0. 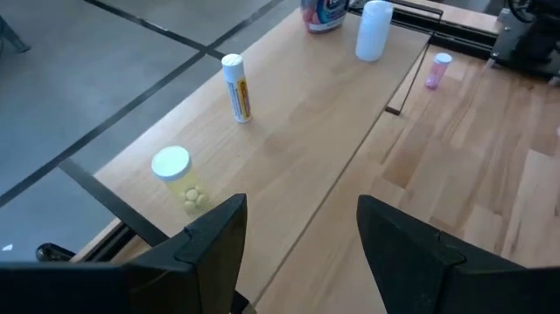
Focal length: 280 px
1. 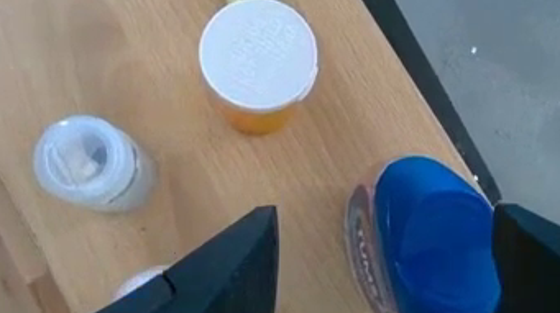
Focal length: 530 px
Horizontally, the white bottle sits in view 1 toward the left.
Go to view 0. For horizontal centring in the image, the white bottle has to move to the left.
